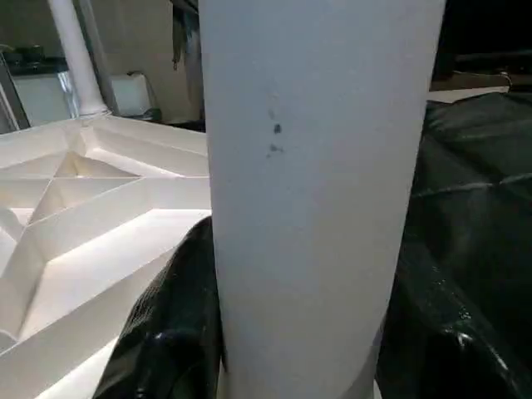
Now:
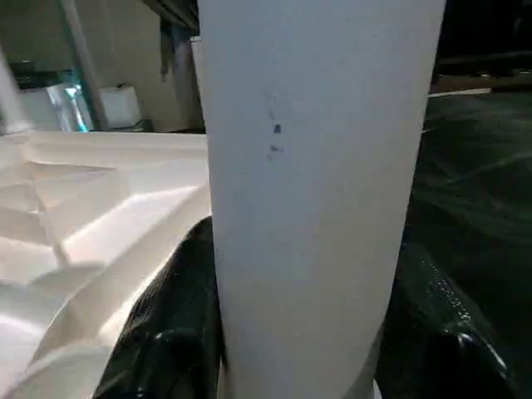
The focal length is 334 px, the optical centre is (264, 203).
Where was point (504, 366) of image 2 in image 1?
on the gripper
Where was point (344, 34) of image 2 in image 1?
out of view
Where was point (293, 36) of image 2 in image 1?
out of view
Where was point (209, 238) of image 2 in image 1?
on the gripper
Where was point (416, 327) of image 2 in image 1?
on the gripper
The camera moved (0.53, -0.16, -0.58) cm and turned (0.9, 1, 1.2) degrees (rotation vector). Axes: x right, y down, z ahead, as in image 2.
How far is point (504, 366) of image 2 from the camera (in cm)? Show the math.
Same point in image 1: it moves with the camera, so can't triangulate
Estimated depth ≈ 4.9 cm
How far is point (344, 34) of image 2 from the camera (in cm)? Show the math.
Same point in image 1: out of view, so can't triangulate
Estimated depth ≈ 4.3 cm
